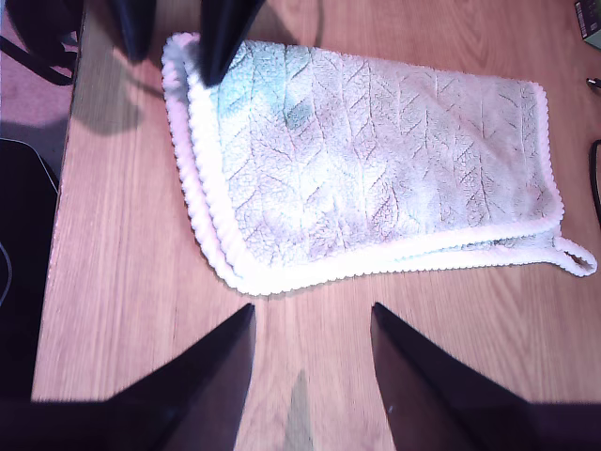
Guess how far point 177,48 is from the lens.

I'd say 8.0 inches.

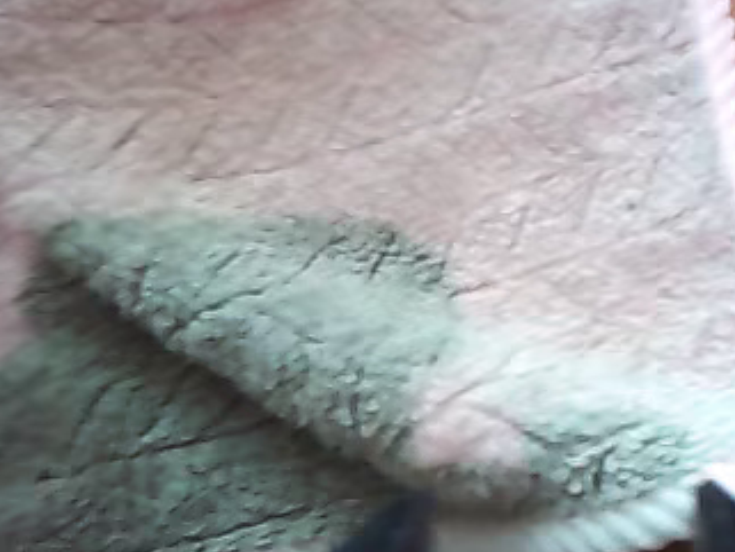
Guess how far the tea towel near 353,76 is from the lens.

I'd say 10.2 inches.

